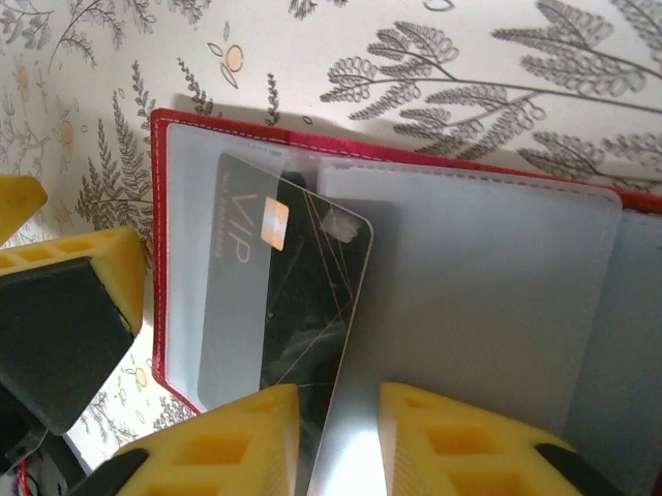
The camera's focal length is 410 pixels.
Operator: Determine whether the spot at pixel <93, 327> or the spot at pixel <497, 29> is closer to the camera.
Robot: The spot at pixel <497, 29>, it seems.
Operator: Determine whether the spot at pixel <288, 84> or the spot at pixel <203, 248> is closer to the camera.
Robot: The spot at pixel <288, 84>, it seems.
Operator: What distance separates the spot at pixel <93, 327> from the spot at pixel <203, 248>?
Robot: Just about 4.3 cm.
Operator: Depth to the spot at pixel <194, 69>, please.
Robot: Roughly 12.8 cm from the viewpoint.
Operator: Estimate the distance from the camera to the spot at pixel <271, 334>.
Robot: About 10.8 cm.
